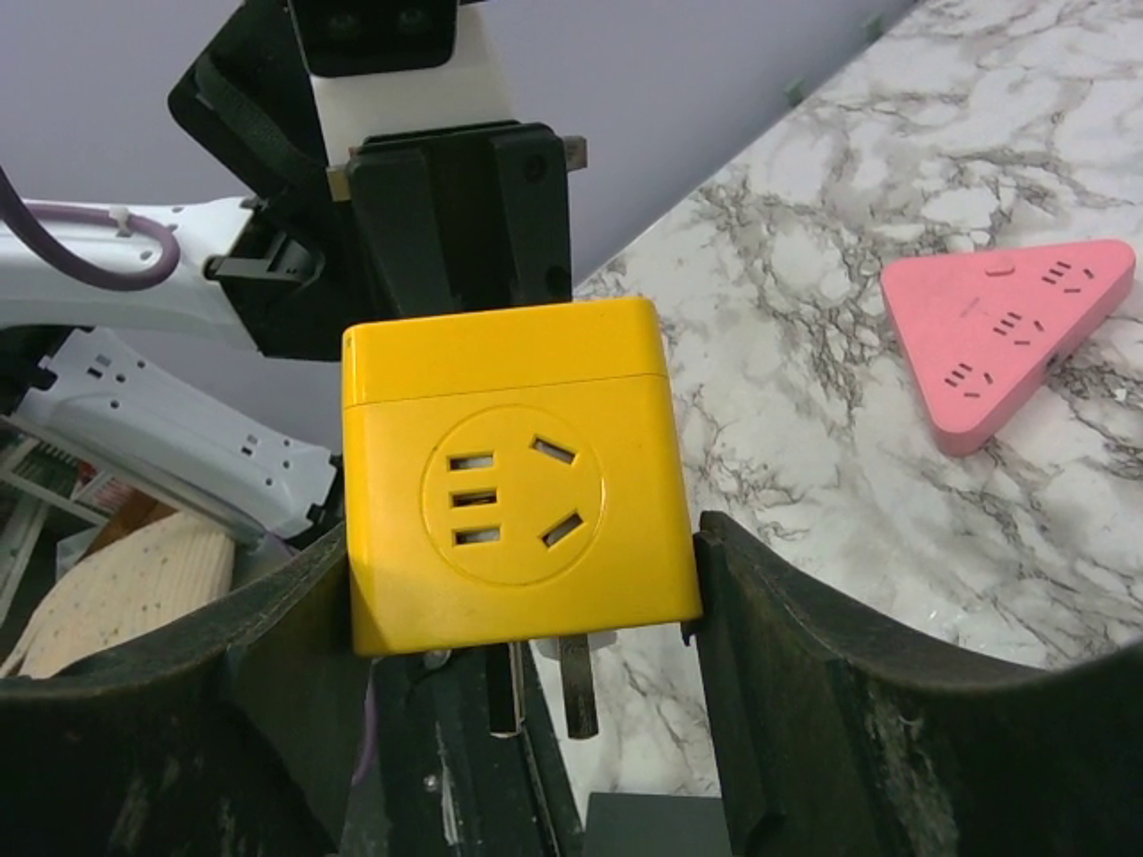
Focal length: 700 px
[request] If a marble started at the pink triangular power strip at (1009, 329) and rolled straight toward the right edge of the photo, would it cross the photo's centre line?
[reply] no
[request] If the robot turns its camera a little to the left, does the pink triangular power strip at (1009, 329) move toward the middle of the view?
[reply] no
[request] If a depth map placed the yellow cube socket at (509, 449) at the distance where the pink triangular power strip at (1009, 329) really is, would the mapped distance for the yellow cube socket at (509, 449) be too low or too high?
[reply] too high
